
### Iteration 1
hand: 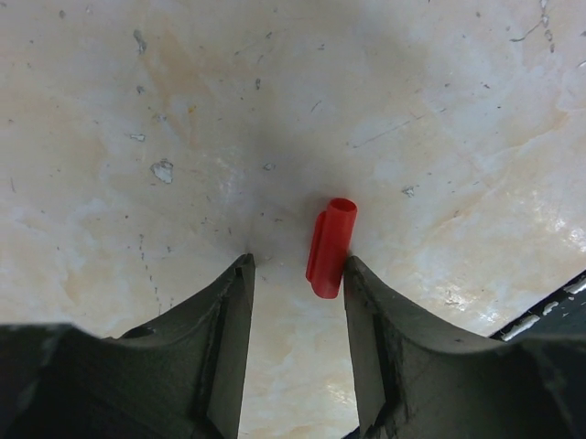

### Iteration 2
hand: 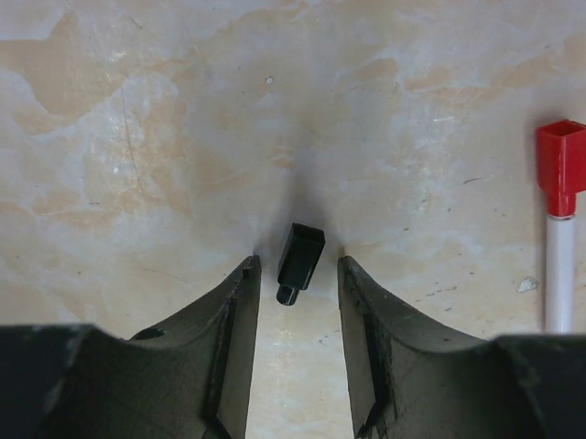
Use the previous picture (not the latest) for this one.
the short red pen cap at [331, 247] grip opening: 15 mm
